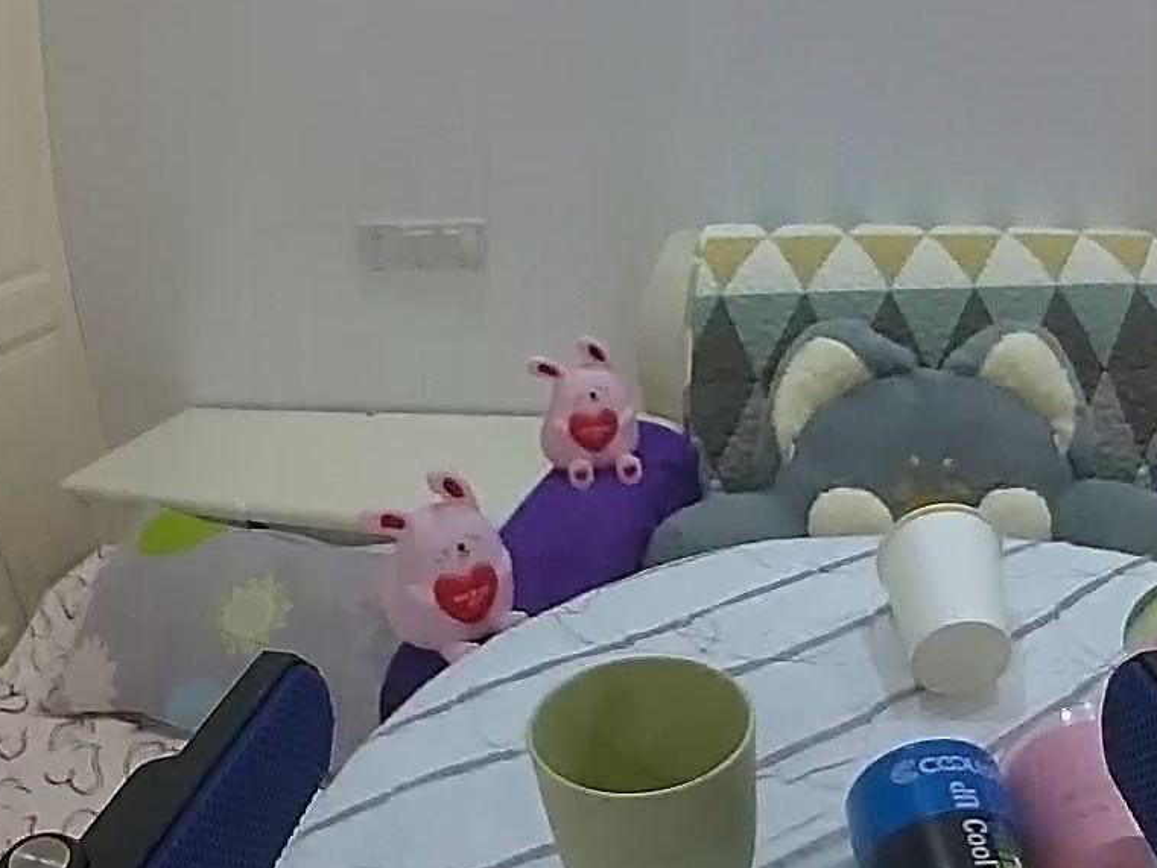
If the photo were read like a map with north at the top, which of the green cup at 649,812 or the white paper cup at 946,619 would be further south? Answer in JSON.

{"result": "the green cup"}

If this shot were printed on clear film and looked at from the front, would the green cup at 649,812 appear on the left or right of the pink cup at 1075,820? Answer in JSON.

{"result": "left"}

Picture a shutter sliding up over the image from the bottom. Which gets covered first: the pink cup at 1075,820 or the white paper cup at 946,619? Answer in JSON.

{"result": "the pink cup"}

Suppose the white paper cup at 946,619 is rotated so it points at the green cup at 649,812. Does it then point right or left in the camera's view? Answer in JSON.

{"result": "left"}

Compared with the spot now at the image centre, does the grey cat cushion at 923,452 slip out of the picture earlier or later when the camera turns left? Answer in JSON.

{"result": "earlier"}

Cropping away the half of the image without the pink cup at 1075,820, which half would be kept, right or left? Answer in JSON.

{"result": "right"}

